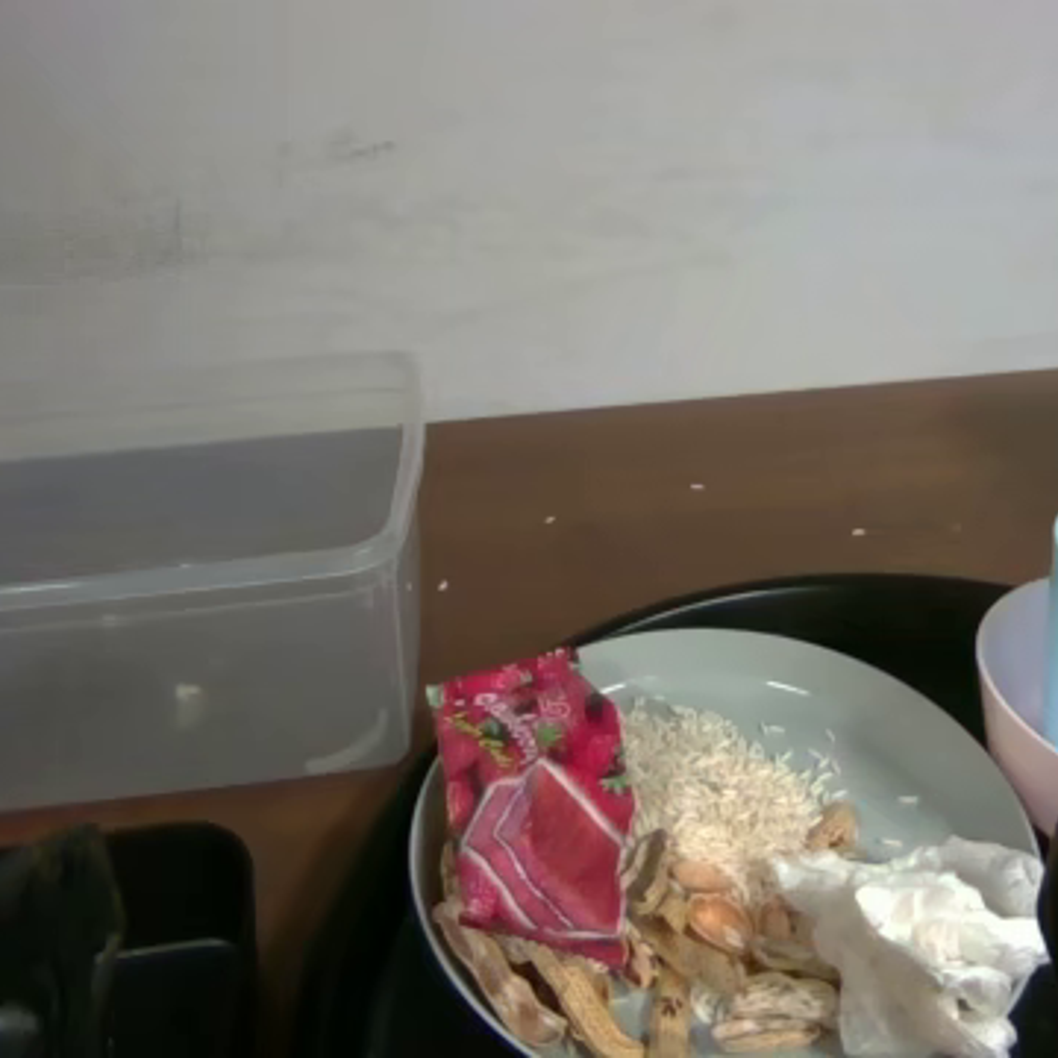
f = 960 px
Looking through the camera, the white plate is about three hundred twenty-one millimetres away.
Looking through the camera, the red wrapper is about two hundred eighty-nine millimetres away.
The red wrapper is approximately fifty-one millimetres in width.
